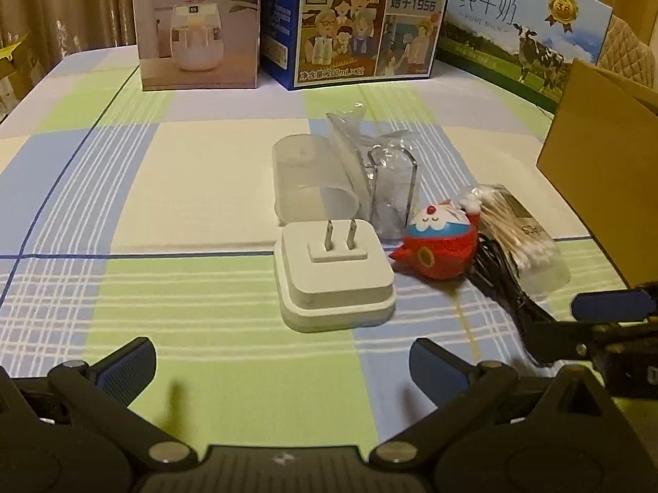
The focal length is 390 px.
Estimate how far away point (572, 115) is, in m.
0.280
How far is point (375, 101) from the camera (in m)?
0.414
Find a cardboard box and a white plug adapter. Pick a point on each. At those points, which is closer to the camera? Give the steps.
Cardboard box: pixel (595, 142), depth ≈ 25.7 cm
White plug adapter: pixel (335, 277), depth ≈ 20.0 cm
Comparison: 20.0 < 25.7
Answer: white plug adapter
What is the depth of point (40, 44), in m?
1.155
